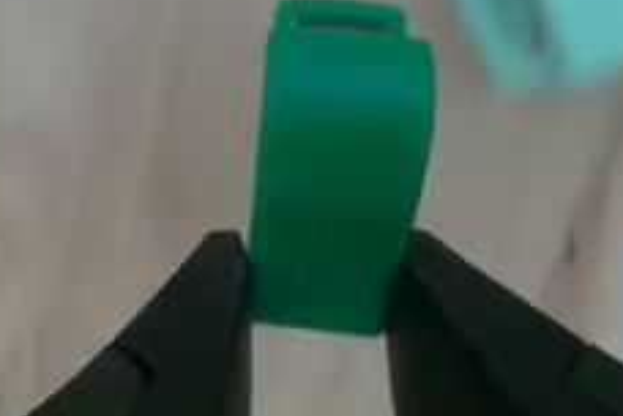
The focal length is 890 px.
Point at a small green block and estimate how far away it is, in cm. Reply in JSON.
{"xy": [334, 162], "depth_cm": 9.2}
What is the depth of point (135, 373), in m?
0.070
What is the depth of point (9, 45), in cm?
15.8
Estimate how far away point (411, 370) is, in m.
0.090
